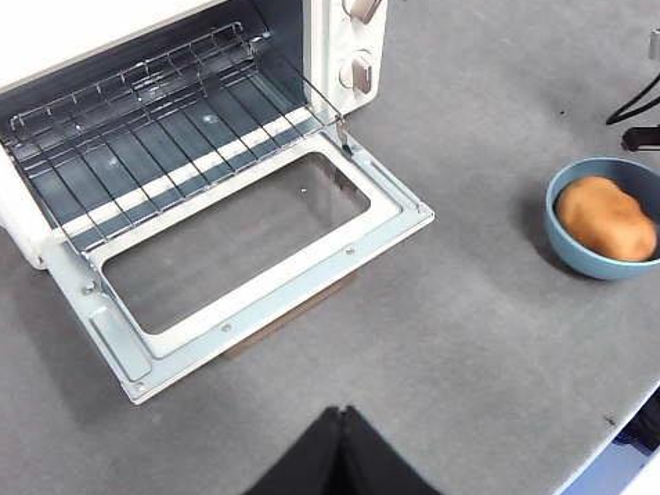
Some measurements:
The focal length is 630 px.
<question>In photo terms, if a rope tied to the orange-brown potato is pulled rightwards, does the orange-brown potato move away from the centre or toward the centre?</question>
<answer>Away from the centre</answer>
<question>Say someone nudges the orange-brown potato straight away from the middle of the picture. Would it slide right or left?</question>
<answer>Right</answer>
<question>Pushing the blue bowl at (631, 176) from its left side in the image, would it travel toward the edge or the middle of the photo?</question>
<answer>The edge</answer>
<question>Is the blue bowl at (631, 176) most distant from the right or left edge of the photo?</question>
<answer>Left</answer>
